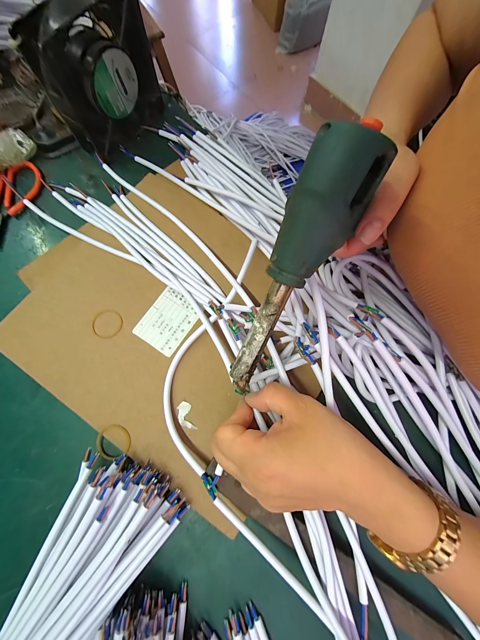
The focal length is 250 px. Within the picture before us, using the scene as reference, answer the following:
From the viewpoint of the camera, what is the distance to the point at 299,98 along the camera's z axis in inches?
60.87

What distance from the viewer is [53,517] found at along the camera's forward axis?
8.77 inches

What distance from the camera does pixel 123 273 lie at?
0.280 m

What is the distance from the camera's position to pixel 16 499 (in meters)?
0.229

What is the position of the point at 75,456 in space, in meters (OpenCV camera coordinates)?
(-0.154, 0.128, 0.236)

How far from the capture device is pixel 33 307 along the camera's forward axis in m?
0.271

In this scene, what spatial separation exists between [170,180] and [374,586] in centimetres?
43.8

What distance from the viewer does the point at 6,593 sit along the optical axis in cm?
20.8

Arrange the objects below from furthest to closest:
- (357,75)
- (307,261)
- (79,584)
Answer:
(357,75), (79,584), (307,261)

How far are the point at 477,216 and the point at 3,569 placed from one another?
440 millimetres

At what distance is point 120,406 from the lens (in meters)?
0.243

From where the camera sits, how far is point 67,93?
0.254 metres

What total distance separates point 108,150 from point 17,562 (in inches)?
17.05

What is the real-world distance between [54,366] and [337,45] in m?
1.587

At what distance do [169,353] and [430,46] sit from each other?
1.295 ft

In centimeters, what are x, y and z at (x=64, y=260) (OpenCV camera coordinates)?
(-20.0, -6.8, 28.7)

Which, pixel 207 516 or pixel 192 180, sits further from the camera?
pixel 192 180

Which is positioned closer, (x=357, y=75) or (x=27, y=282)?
(x=27, y=282)

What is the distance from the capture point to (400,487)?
0.520ft

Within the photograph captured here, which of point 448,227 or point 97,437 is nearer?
point 448,227

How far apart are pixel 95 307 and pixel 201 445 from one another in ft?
0.592

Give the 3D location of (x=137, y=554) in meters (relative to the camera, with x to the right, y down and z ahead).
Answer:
(-0.078, 0.177, 0.191)

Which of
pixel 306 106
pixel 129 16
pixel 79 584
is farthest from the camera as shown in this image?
pixel 306 106
